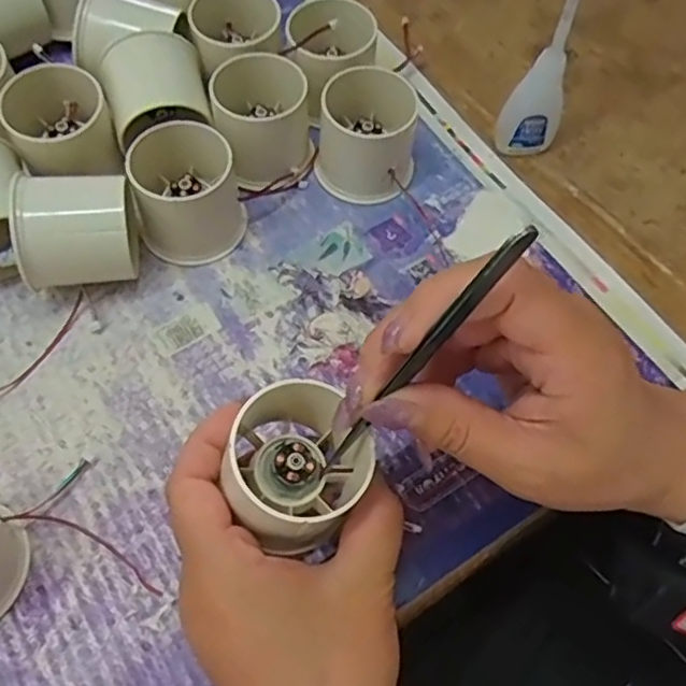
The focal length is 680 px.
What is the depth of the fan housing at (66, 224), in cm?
33.3
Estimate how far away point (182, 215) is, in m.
0.333
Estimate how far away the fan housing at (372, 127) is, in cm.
37.3
